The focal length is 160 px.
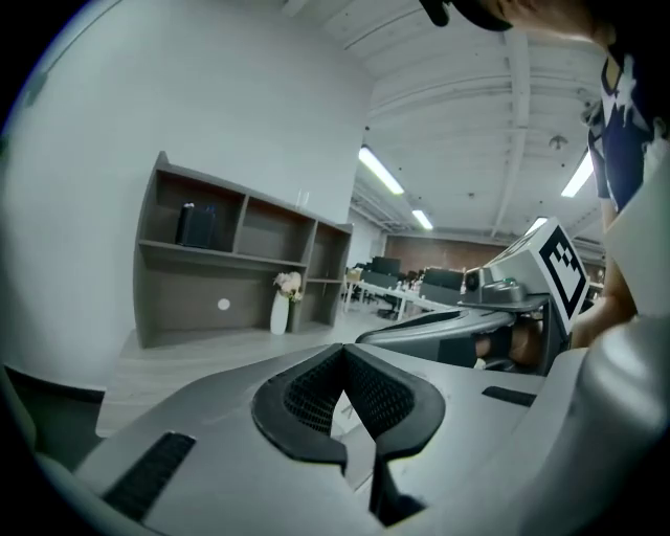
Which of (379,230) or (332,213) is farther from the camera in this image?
(379,230)

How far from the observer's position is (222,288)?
21.93 inches

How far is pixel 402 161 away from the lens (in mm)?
2260

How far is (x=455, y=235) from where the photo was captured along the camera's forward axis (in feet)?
14.89

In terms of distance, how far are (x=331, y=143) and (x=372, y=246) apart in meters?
5.13

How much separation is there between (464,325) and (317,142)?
99.4cm

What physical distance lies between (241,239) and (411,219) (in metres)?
5.15

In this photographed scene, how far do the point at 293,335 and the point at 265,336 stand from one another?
129 mm

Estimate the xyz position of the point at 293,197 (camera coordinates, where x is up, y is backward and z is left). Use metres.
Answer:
(0.337, -0.713, 0.216)

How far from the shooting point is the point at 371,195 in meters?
3.60

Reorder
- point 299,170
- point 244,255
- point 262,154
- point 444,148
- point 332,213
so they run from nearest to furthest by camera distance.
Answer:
1. point 244,255
2. point 262,154
3. point 299,170
4. point 332,213
5. point 444,148

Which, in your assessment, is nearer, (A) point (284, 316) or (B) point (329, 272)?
(A) point (284, 316)

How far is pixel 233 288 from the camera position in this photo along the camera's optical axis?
1.944 feet

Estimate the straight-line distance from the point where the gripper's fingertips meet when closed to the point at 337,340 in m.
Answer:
0.69

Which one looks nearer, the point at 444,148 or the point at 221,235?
the point at 221,235

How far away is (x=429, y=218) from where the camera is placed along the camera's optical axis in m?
4.27

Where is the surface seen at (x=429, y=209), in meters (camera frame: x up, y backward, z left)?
(1.523, -3.741, -2.432)

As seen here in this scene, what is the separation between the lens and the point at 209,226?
412 mm

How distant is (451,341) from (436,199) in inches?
160.47

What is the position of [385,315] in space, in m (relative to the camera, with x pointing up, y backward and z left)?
(-1.204, -3.727, -1.171)

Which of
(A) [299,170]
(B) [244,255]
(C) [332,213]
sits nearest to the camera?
(B) [244,255]

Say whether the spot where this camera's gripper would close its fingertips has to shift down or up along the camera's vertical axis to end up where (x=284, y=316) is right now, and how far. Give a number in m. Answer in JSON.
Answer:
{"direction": "down", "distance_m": 0.171}

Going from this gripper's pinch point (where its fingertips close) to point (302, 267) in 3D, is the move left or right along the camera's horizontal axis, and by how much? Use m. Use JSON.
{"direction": "left", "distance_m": 0.171}

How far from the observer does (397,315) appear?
12.106ft

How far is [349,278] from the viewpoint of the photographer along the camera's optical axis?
337.8cm

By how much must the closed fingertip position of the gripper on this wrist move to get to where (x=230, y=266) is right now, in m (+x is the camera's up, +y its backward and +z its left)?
(0.056, -0.444, 0.431)

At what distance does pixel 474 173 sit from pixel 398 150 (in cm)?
133.9
